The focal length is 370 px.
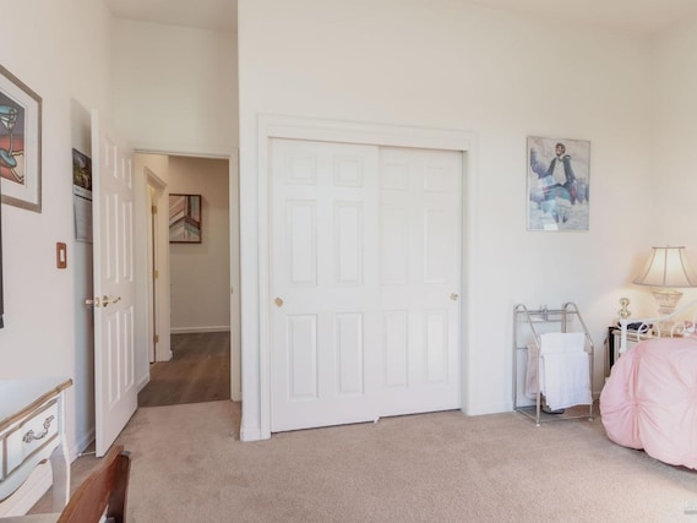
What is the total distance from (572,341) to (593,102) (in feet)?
6.66

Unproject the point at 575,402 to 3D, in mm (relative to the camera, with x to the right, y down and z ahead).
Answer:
(1653, 1031, 2776)

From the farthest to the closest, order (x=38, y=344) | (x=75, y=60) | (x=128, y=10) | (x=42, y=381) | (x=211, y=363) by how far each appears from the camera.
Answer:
(x=211, y=363), (x=128, y=10), (x=75, y=60), (x=38, y=344), (x=42, y=381)

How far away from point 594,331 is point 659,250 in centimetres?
81

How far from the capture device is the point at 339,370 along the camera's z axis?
106 inches

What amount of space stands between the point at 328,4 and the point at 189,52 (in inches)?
51.7

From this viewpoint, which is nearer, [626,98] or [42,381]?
[42,381]

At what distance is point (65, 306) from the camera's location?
2143 millimetres

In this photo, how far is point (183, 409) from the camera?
2957 millimetres

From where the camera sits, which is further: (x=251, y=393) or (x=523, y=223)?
(x=523, y=223)

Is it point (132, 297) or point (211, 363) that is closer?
point (132, 297)

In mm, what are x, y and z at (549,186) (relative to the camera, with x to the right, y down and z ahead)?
(1637, -611, 3097)

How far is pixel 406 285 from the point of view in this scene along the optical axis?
289cm

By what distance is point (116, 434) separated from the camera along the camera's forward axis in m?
2.47

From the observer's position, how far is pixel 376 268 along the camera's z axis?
275 cm

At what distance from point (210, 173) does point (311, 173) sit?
4.03 meters

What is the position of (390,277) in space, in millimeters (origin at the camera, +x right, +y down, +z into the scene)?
(314, 123, 2857)

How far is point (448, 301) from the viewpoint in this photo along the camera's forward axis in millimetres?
2976

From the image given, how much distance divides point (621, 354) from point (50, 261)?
368 cm

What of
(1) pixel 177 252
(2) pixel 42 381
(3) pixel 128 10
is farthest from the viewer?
(1) pixel 177 252

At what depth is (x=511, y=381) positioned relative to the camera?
3.03 meters

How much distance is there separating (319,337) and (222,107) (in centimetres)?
213

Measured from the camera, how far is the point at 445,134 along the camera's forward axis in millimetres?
2835
